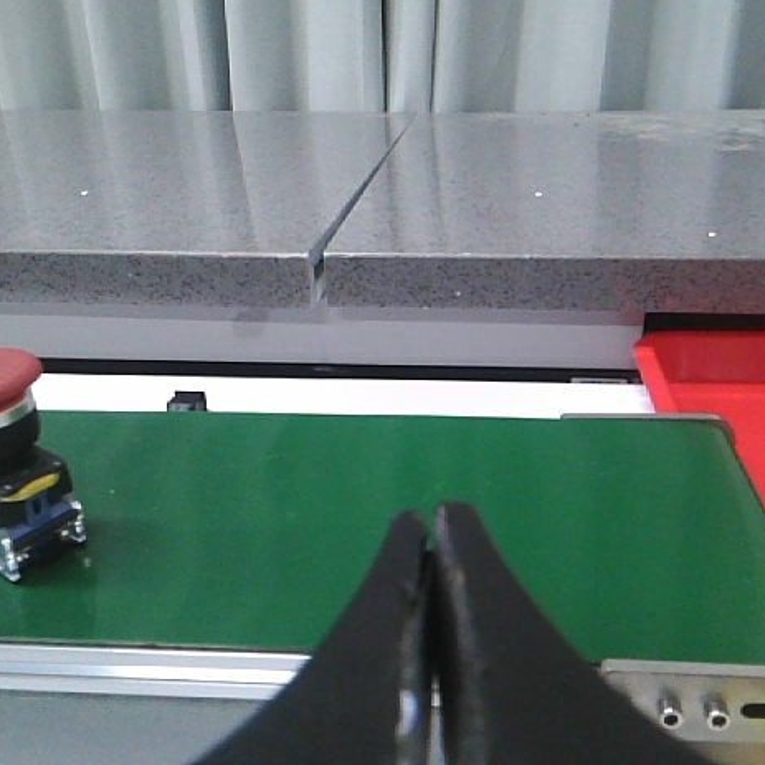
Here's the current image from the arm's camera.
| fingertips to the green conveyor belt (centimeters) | 21.8 |
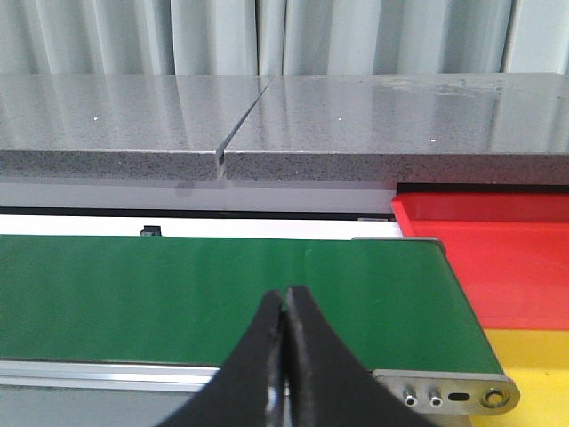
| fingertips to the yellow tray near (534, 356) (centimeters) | 30.7 |
